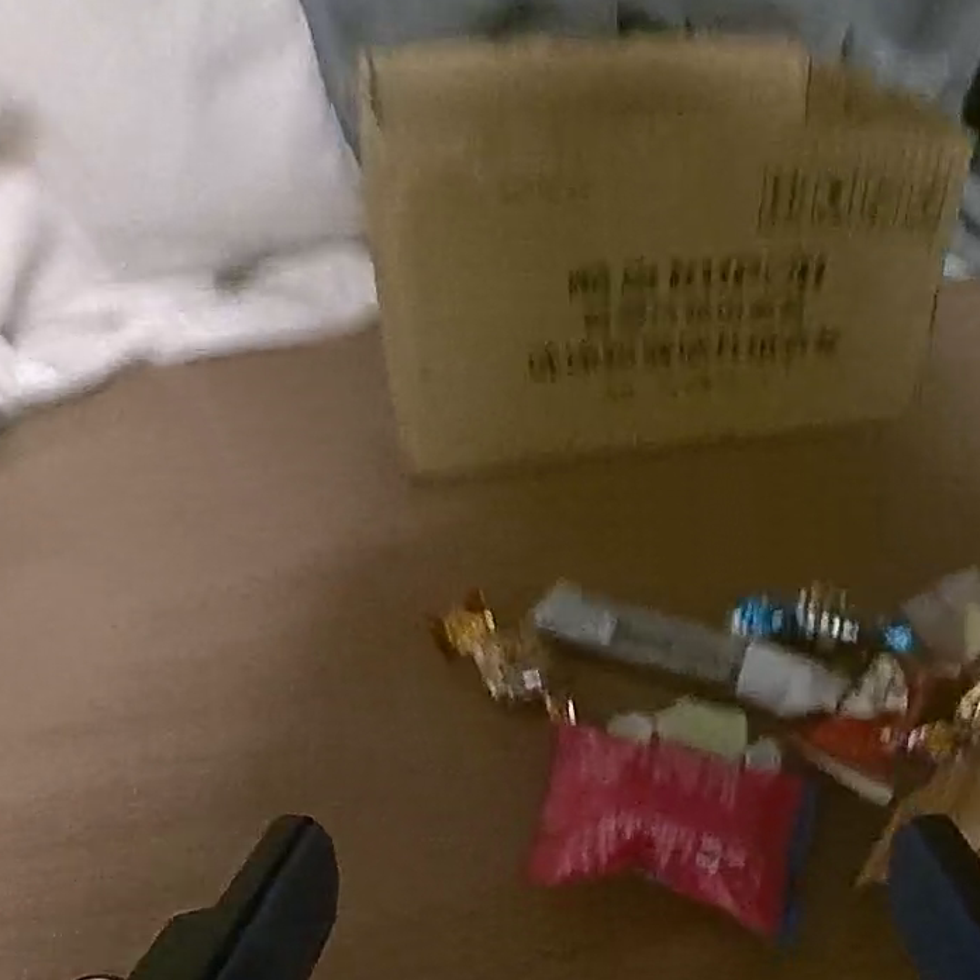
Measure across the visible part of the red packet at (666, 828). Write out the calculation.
True size: about 6.9 cm
Edges: (545, 799), (790, 858)
Size in the image = sqrt((790 - 545)^2 + (858 - 799)^2) = 252 px
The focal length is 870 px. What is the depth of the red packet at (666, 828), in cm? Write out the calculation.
Distance = focal length * true size / size in the image = 870 * 6.9 / 252 = 23.8 cm
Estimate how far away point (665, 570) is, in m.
0.32
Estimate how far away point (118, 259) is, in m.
0.39
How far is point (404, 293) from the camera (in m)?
0.28
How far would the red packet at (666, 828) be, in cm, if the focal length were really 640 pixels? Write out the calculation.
Distance = focal length * true size / size in the image = 640 * 6.9 / 252 = 17.5 cm
